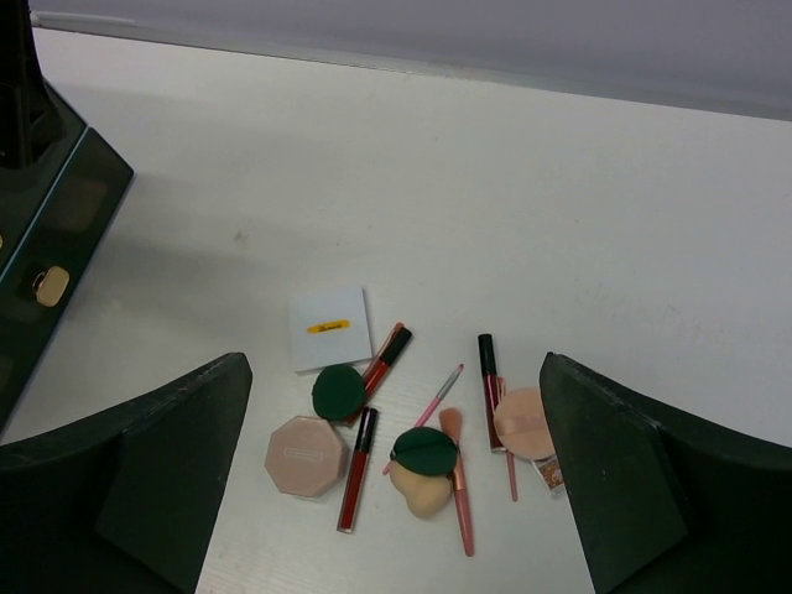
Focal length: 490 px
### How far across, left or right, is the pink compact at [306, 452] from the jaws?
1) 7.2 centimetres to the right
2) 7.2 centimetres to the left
2)

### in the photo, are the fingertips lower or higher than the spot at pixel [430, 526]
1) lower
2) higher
2)

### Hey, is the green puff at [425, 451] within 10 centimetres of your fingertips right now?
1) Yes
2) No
2)

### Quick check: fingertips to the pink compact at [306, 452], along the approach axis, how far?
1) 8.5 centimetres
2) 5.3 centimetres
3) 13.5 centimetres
1)

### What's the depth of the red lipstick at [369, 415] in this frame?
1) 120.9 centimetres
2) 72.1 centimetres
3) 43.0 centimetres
3)

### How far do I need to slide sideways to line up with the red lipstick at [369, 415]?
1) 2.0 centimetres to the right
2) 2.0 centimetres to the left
2)

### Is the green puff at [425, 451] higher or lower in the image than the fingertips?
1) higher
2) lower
2)

